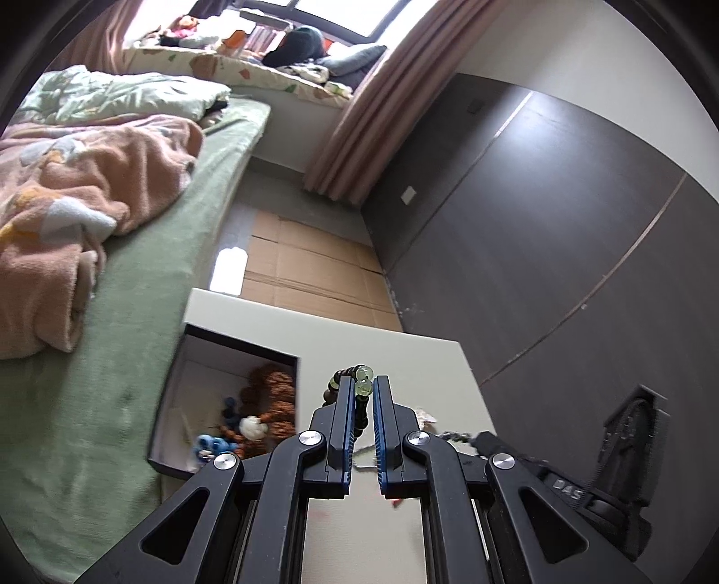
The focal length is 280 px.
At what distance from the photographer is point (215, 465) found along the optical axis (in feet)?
0.203

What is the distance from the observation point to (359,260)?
138.1cm

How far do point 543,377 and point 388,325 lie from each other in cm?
67.2

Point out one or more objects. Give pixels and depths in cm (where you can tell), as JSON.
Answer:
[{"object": "bracelet", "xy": [362, 372]}, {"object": "box", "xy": [180, 359], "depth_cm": 18.9}]

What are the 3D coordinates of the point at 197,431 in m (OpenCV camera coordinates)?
(-0.134, 0.098, 0.183)

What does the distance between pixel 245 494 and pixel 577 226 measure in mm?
881

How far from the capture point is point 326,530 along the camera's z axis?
0.612 feet

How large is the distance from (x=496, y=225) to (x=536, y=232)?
16.9cm

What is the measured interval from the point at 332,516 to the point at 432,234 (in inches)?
44.12

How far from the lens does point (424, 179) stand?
124.9cm

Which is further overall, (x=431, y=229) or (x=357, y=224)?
(x=357, y=224)

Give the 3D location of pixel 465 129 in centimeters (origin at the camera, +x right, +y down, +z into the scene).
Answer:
(49.2, -87.1, 103.8)

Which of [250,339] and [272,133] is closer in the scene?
[250,339]

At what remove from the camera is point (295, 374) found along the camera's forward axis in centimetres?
21.9

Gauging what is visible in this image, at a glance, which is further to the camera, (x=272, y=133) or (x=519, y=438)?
(x=272, y=133)

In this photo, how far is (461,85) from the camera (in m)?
1.082

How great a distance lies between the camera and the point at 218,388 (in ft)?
0.723

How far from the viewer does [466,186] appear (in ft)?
3.278
